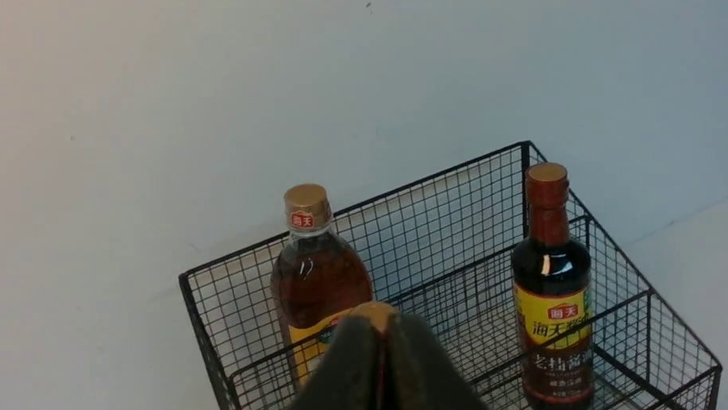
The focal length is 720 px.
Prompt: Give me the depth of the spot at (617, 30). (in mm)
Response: 753

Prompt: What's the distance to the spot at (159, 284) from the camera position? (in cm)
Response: 62.2

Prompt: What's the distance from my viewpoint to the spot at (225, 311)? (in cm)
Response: 66.1

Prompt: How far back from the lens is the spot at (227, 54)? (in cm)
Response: 56.4

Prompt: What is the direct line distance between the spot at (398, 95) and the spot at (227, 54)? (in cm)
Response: 16.9

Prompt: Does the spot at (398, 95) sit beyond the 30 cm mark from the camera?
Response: yes

